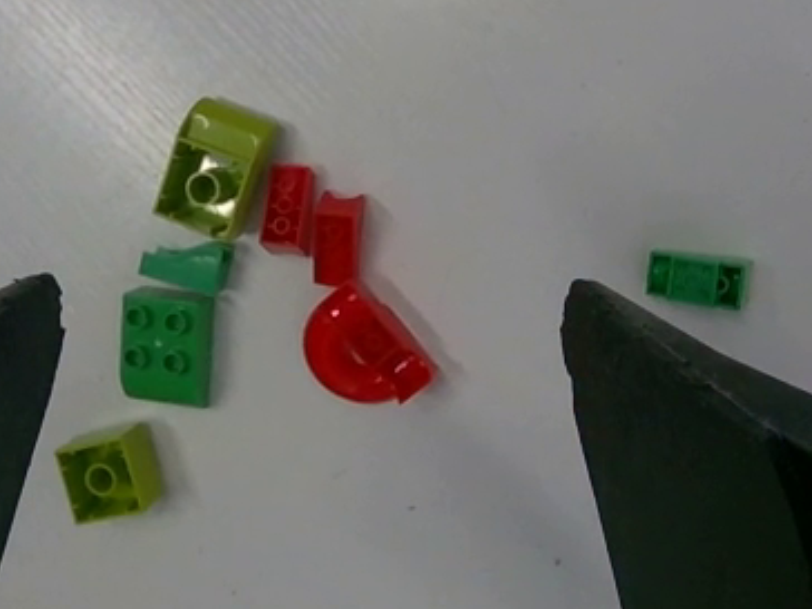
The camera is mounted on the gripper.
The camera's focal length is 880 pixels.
Input: how far sideways is the red half-round at pixel (362, 346) from the tool tip
Tell me briefly.
Output: Probably 1.3 centimetres right.
Input: what sideways move puts the gripper in line with the green square at pixel (166, 344)? Tell me briefly.
Output: From here, 6.3 centimetres left.
Input: What's the approach distance from the fingertips to the red half-round at pixel (362, 346)? Tell me briefly.
Output: Around 8.3 centimetres forward.
Input: tcp to the green square at pixel (166, 344) along the approach axis, how far
Tell me briefly.
Output: 9.0 centimetres along the approach axis.
